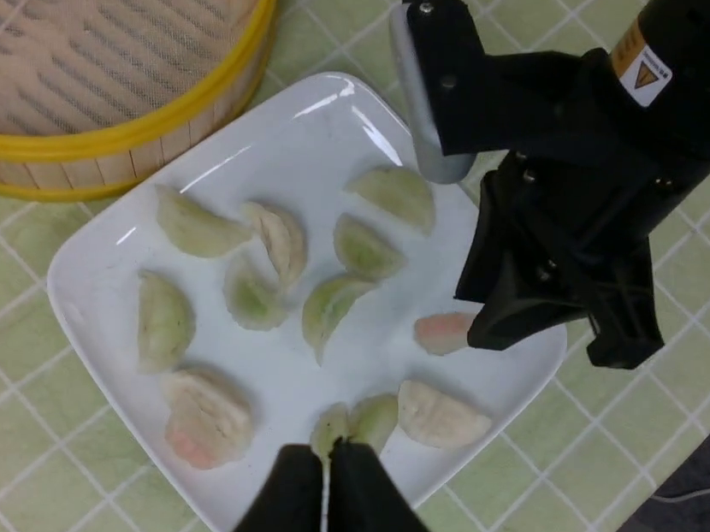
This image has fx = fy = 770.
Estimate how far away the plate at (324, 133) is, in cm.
43.4
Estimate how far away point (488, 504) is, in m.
0.445
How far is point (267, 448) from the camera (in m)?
0.429
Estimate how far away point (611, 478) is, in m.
0.457
